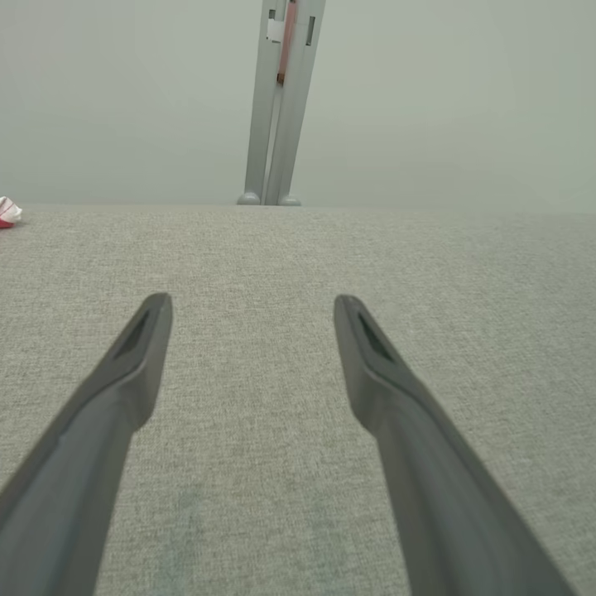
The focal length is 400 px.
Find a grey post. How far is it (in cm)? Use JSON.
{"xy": [290, 100], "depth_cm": 59.8}
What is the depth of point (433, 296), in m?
0.265
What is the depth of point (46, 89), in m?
0.541
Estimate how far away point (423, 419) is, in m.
0.068
